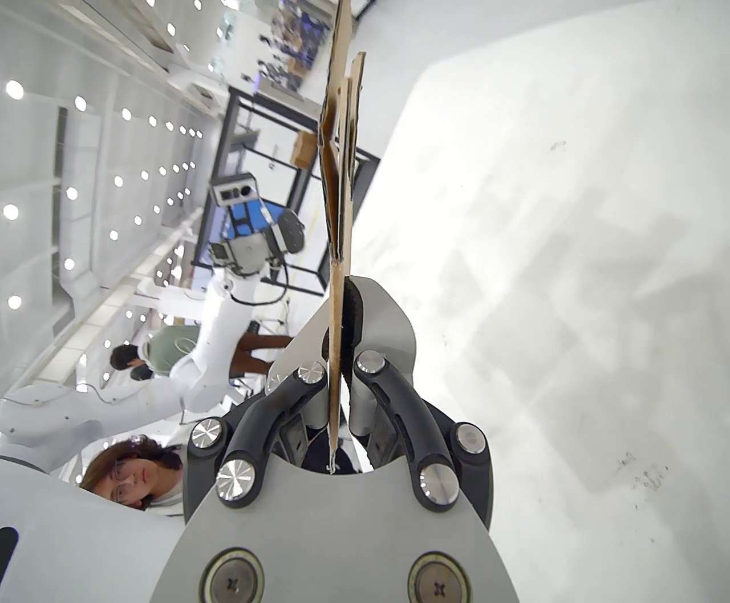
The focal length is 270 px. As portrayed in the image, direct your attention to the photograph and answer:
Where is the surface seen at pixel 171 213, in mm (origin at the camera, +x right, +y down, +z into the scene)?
(-3706, -1624, 5555)

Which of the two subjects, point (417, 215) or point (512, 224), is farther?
point (417, 215)

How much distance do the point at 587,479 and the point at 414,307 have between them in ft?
0.839

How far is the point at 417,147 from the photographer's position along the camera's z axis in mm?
480

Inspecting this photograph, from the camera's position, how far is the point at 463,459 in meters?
0.066

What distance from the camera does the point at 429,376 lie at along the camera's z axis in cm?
33.2

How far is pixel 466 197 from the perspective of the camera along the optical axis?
34.3 centimetres

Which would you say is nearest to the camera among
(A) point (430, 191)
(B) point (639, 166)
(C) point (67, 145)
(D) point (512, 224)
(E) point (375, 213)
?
(B) point (639, 166)

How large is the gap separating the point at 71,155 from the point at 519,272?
5087mm

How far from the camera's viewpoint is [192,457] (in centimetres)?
6.6

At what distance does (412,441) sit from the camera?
0.066 meters

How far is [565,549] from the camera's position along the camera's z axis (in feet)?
0.551

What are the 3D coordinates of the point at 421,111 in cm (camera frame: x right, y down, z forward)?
(12.8, -33.6, 49.4)

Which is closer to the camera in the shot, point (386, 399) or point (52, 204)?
point (386, 399)

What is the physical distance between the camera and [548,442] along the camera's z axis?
0.199 metres

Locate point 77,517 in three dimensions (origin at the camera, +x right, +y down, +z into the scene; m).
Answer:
(-0.331, 0.271, 0.295)

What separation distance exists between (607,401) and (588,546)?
96 mm

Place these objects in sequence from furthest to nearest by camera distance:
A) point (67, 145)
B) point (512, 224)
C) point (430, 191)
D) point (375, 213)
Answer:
1. point (67, 145)
2. point (375, 213)
3. point (430, 191)
4. point (512, 224)

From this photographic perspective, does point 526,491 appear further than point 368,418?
Yes

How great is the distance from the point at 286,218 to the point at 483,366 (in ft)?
0.972

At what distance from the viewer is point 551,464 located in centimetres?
19.3

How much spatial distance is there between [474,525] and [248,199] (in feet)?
1.442

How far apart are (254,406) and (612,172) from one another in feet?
0.951
